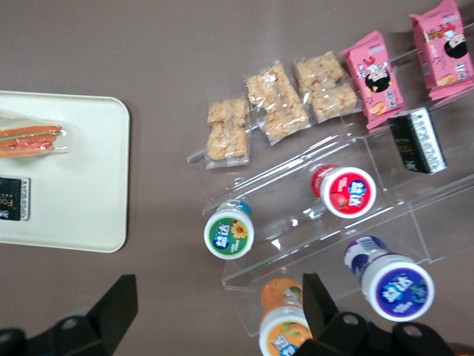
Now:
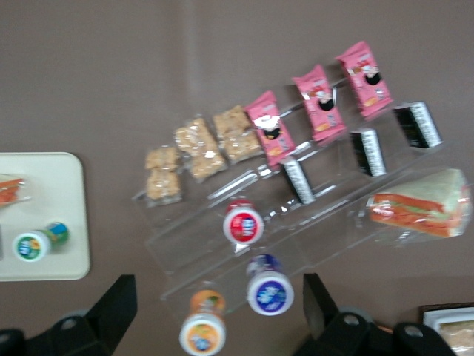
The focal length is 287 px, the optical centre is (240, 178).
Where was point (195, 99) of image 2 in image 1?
[274, 43]
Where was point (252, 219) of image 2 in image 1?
[363, 183]
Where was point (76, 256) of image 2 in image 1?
[112, 225]
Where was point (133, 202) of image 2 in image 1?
[187, 163]
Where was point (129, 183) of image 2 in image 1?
[182, 142]
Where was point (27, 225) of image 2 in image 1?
[59, 182]
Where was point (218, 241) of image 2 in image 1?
[284, 223]
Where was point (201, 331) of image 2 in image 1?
[289, 332]
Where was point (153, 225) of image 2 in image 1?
[206, 196]
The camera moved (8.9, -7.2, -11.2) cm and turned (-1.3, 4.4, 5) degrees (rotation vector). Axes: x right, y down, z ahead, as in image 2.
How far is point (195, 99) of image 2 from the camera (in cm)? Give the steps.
Same point in image 1: (274, 43)
Lens distortion: small
With the camera's turn undone = (274, 43) rotated by (1.3, -4.4, -5) degrees = (240, 34)
Disparity in y = 34 - 99 = -65 px
Pixels from centre = 34 - 178 = -144 px
Depth = (focal length × move down - pixels from centre × move ahead) / disparity = (287 × (-7.2) - (-144) × (-11.2)) / (-65) = (-2066.4 - 1612.8) / (-65) = -3679.2 / (-65) = 56.6 cm
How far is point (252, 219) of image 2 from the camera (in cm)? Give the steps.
Same point in image 1: (363, 183)
Lens distortion: small
With the camera's turn undone = (363, 183) rotated by (1.3, -4.4, -5) degrees = (337, 167)
Disparity in x = 337 - 252 = 85 px
Pixels from centre = 337 - 240 = 97 px
Depth = (focal length × move right - pixels from centre × move ahead) / disparity = (287 × 8.9 - 97 × (-11.2)) / 85 = (2554.3 - (-1086.4)) / 85 = 3640.7 / 85 = 42.8 cm
